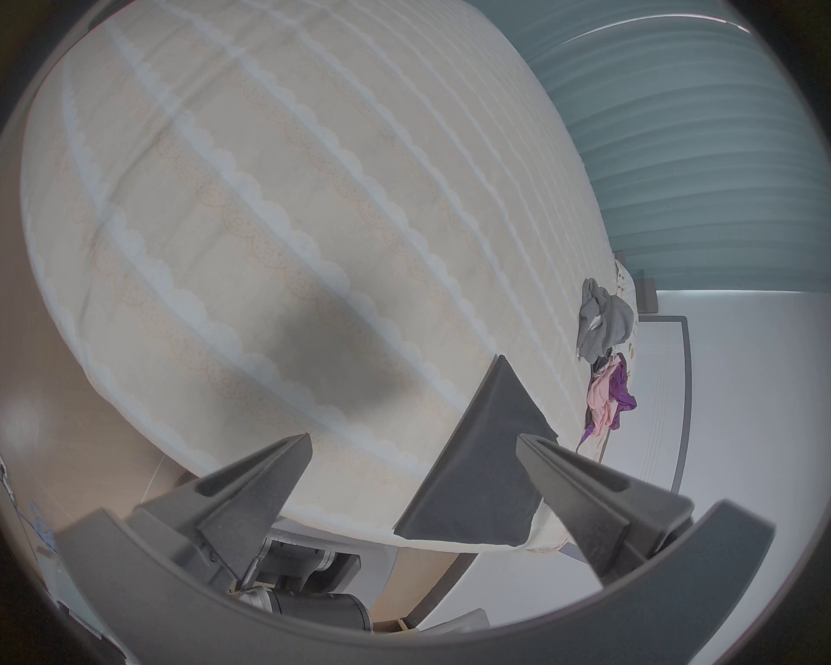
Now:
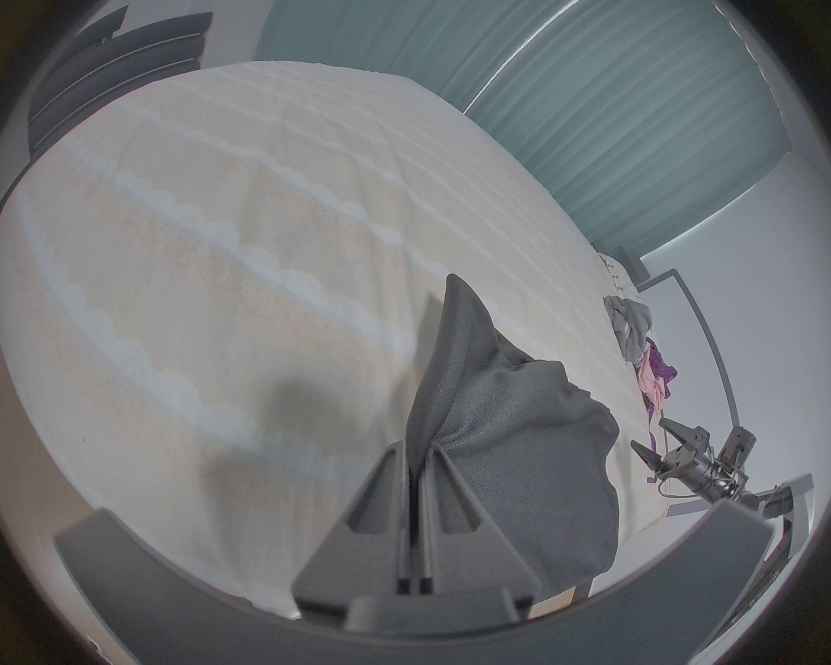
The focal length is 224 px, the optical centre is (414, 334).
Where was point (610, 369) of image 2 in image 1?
[541, 335]
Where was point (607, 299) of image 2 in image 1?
[589, 281]
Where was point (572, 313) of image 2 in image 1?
[497, 225]
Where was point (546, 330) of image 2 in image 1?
[402, 185]
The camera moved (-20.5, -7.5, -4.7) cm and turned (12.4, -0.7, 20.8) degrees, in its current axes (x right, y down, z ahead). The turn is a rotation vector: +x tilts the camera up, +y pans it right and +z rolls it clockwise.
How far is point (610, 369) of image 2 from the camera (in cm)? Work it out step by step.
Same point in image 1: (541, 335)
Lens distortion: too large to triangulate
Depth by eye ~ 37.8 cm
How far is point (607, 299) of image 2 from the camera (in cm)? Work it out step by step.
Same point in image 1: (589, 281)
Lens distortion: too large to triangulate
Depth by eye ~ 57.7 cm
